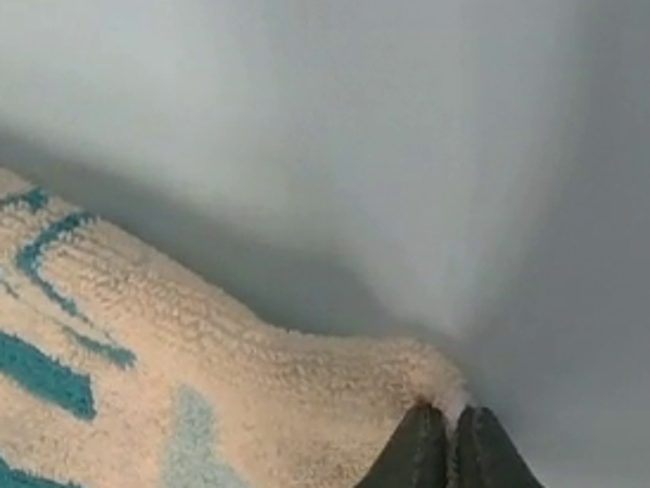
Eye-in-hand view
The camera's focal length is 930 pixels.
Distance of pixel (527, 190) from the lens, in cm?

15.3 centimetres.

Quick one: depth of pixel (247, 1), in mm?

169 millimetres.

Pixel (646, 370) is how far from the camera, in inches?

5.9 inches.

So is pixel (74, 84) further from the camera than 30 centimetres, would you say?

No.

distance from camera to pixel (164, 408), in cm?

19.7 centimetres.

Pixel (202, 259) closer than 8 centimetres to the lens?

No.

